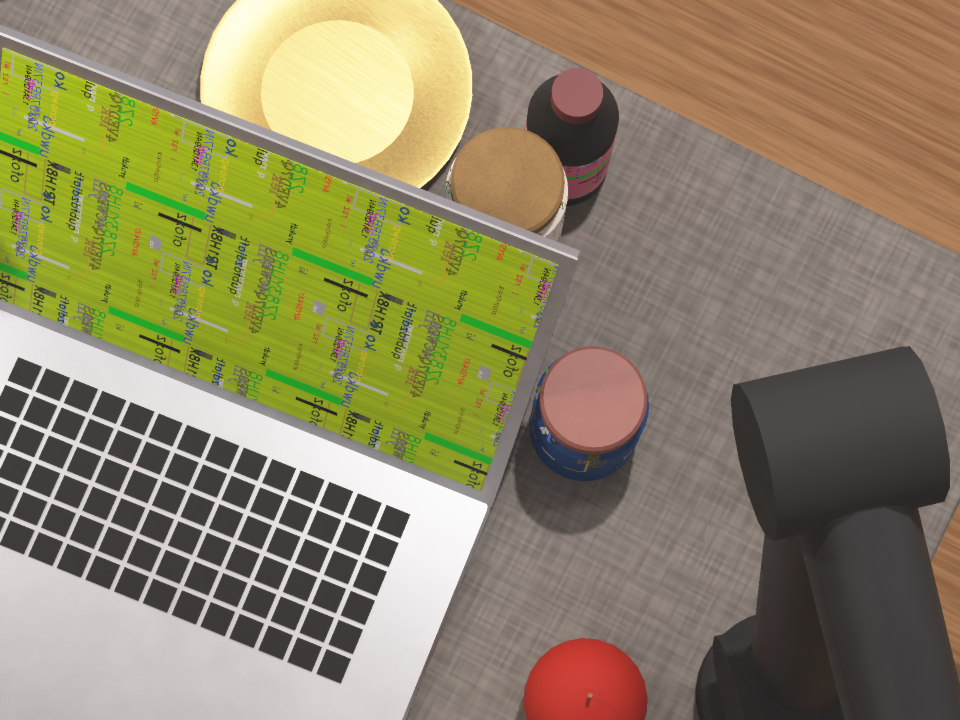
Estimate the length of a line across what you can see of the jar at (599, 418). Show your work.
Physical span ≈ 6.8 cm
Edges: (536, 389), (639, 437)
Apparent span = √((639 - 536)² + (437 - 389)²) = 114 px
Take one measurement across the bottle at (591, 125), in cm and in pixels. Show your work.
Physical span ≈ 4.5 cm
Edges: (552, 147), (618, 112)
Apparent span = √((618 - 552)² + (147 - 112)²) = 75 px
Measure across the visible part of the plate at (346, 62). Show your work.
Physical span ≈ 17.0 cm
Edges: (224, 14), (469, 110)
Apparent span = √((469 - 224)² + (110 - 14)²) = 263 px
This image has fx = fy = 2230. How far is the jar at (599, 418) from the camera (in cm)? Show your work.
Distance = focal length · physical span / apparent span = 2230 · 6.8 / 114 = 133.0 cm
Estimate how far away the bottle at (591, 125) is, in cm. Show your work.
Distance = focal length · physical span / apparent span = 2230 · 4.5 / 75 = 133.8 cm
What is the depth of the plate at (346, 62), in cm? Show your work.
Distance = focal length · physical span / apparent span = 2230 · 17.0 / 263 = 144.1 cm
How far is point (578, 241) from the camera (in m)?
1.42
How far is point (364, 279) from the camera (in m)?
1.28
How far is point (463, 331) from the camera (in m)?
1.28
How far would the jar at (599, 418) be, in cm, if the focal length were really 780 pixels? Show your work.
Distance = focal length · physical span / apparent span = 780 · 6.8 / 114 = 46.5 cm
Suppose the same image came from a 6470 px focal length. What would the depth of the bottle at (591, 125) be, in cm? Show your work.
Distance = focal length · physical span / apparent span = 6470 · 4.5 / 75 = 388.2 cm
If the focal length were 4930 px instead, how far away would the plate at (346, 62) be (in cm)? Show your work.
Distance = focal length · physical span / apparent span = 4930 · 17.0 / 263 = 318.7 cm
